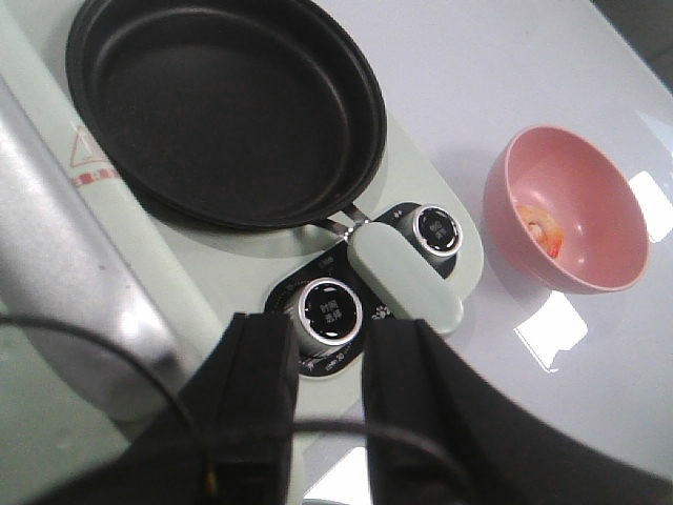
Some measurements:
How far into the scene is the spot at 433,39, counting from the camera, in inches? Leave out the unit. 19.2
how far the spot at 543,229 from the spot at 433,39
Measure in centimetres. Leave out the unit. 20.8
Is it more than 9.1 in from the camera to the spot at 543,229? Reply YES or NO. YES.
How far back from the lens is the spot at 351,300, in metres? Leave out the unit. 0.240
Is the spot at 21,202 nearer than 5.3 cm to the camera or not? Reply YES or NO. NO.
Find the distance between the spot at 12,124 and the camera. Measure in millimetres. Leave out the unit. 124
